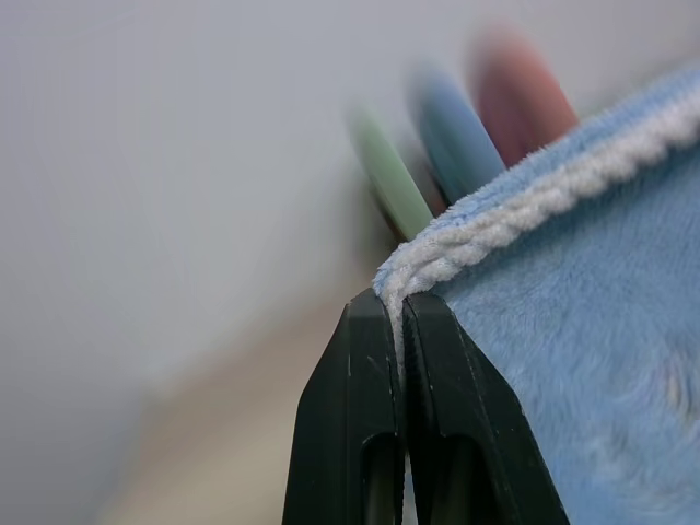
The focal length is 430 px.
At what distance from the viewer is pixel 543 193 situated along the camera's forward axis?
88mm

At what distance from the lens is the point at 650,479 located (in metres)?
0.094

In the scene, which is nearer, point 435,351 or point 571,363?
point 435,351

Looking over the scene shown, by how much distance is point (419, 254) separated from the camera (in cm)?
9.0

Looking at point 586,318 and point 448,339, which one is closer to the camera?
point 448,339

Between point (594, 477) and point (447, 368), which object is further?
point (594, 477)

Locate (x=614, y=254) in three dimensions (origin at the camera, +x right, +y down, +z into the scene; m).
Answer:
(0.062, -0.002, 0.101)

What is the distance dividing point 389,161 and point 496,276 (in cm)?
29.8

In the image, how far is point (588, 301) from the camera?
100mm

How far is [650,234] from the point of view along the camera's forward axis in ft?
0.330

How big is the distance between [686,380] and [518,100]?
33.6 centimetres

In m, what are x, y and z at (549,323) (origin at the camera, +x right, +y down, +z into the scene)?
(0.047, 0.014, 0.100)

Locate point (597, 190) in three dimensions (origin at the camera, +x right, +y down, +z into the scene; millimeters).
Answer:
(52, -15, 89)

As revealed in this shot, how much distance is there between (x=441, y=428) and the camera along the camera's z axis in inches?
2.37

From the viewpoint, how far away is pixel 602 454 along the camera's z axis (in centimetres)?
9.7

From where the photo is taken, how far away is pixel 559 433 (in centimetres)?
9.8

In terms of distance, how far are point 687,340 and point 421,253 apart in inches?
2.64

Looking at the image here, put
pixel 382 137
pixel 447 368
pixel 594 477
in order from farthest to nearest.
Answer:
pixel 382 137
pixel 594 477
pixel 447 368

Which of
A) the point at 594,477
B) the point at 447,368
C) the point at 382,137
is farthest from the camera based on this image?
the point at 382,137

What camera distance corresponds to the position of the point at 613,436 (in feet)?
0.320
